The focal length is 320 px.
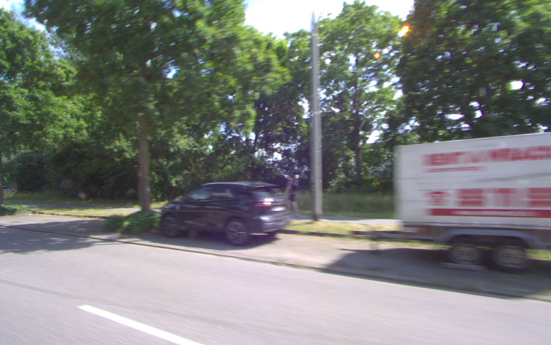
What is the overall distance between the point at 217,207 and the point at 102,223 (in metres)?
7.57

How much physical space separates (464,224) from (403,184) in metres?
1.30

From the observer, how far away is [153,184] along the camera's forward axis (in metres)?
23.7

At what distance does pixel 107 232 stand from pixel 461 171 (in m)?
10.9

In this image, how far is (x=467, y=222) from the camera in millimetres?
5947

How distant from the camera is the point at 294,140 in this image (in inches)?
1215

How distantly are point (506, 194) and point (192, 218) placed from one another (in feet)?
24.6

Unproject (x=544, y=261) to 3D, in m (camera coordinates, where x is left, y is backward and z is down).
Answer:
(-5.23, -6.18, 1.67)

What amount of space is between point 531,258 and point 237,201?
20.3 feet

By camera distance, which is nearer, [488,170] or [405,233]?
[488,170]

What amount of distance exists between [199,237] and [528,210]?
26.6ft

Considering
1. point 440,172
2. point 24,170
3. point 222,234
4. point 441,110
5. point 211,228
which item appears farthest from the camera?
point 24,170

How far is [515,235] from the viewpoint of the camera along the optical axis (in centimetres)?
537

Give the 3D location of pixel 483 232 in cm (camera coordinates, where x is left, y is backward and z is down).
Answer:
(-372, -572, 104)

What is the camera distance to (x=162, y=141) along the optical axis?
2373 centimetres

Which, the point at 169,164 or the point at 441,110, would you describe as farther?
the point at 169,164

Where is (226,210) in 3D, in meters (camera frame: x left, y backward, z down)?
(1.33, -8.60, 0.98)

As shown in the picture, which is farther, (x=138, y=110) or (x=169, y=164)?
(x=169, y=164)

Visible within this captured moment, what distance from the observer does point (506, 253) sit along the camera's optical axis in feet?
17.9

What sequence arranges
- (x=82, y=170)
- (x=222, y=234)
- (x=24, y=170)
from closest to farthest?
1. (x=222, y=234)
2. (x=82, y=170)
3. (x=24, y=170)

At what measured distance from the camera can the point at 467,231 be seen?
19.2 feet

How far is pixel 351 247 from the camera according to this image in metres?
8.04

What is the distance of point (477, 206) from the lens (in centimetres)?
586
